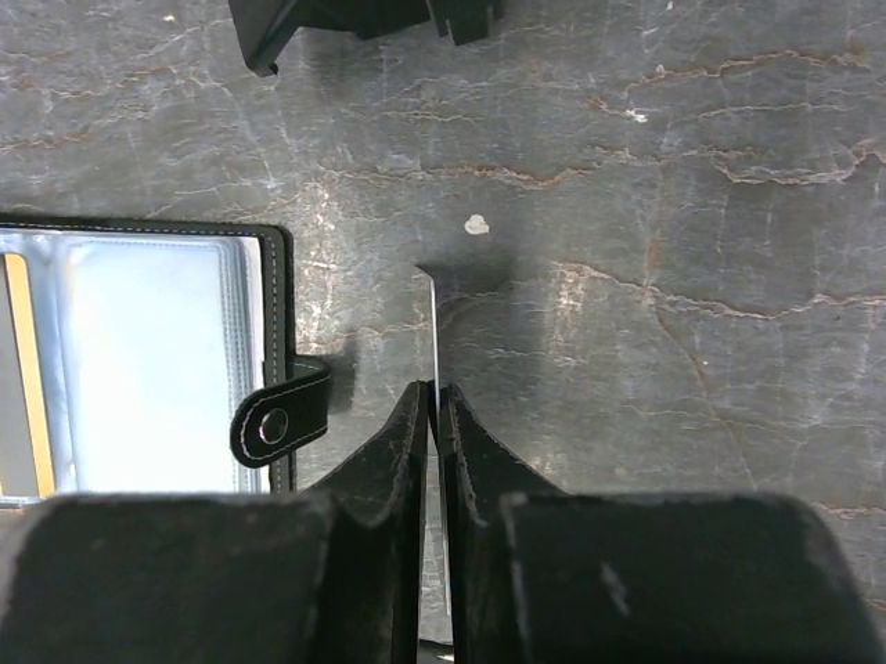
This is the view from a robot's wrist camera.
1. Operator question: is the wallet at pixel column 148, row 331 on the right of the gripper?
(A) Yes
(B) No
(B) No
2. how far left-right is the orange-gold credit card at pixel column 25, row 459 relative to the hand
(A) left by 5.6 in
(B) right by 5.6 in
(A) left by 5.6 in
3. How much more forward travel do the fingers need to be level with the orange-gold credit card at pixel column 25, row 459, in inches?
0.2 in
